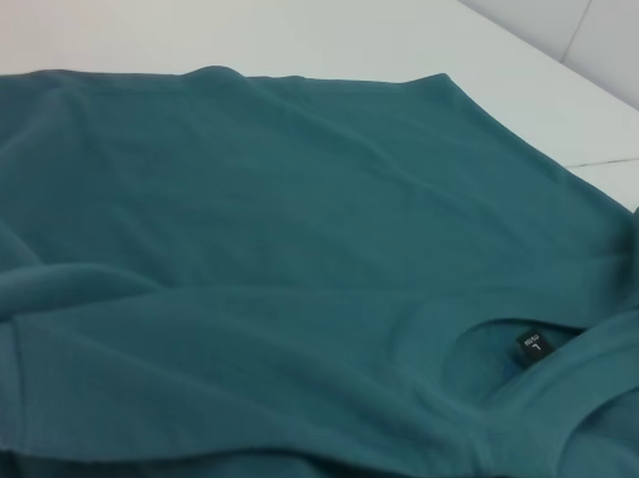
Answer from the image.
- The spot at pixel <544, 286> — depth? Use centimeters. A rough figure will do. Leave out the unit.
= 44
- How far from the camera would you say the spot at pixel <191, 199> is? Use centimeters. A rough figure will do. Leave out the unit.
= 40
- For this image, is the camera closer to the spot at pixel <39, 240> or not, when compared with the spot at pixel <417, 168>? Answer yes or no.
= Yes
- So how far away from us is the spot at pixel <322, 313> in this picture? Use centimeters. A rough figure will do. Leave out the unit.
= 35
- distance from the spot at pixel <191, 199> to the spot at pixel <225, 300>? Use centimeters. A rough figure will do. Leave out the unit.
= 8
